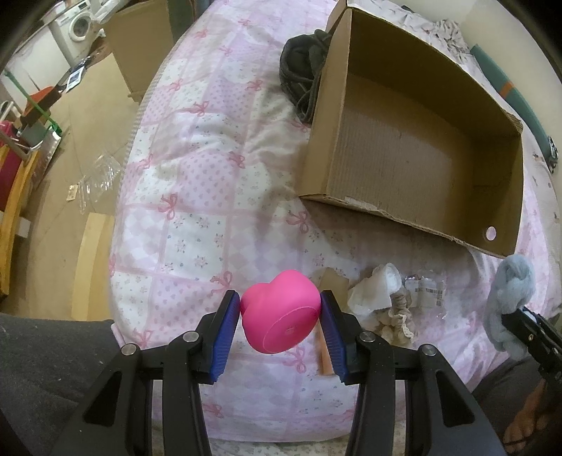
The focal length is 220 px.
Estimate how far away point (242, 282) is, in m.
0.18
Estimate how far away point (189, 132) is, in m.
0.20
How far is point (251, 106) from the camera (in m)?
0.23
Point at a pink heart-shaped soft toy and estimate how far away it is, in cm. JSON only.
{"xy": [281, 316], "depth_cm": 9.4}
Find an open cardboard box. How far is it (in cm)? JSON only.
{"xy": [415, 151], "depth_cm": 21.7}
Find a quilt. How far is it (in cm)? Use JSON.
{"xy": [197, 196], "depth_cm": 18.5}
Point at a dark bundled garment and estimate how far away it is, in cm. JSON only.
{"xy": [302, 74], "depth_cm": 22.3}
